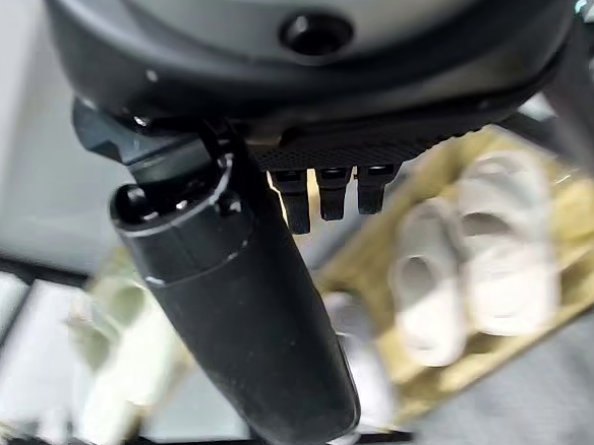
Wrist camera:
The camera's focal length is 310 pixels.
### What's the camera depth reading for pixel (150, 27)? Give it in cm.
4.3

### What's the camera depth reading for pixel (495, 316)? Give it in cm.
38.4

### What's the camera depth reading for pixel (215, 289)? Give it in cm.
6.0

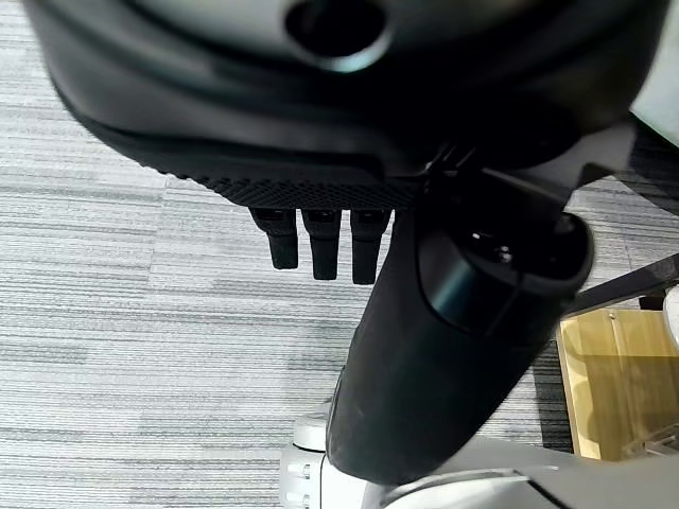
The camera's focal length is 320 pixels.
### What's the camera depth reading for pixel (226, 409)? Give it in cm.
46.3

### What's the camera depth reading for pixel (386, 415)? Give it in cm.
8.0

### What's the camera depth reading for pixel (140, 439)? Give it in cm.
44.5

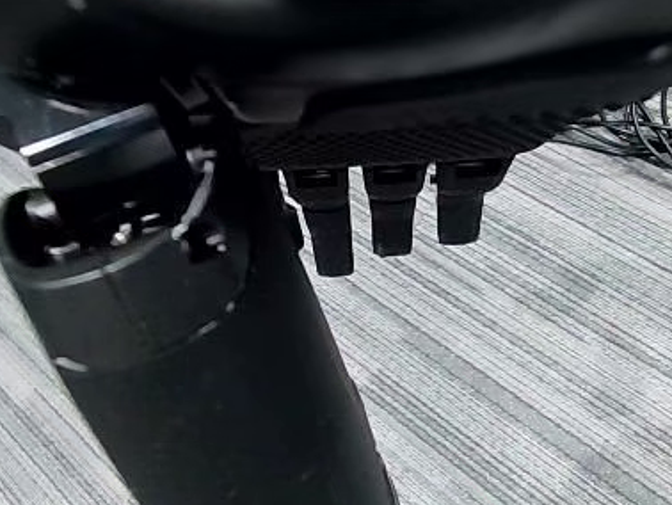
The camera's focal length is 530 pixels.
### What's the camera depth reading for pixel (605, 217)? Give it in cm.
69.3

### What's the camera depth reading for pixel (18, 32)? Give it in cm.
5.3

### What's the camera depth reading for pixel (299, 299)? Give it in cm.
8.4

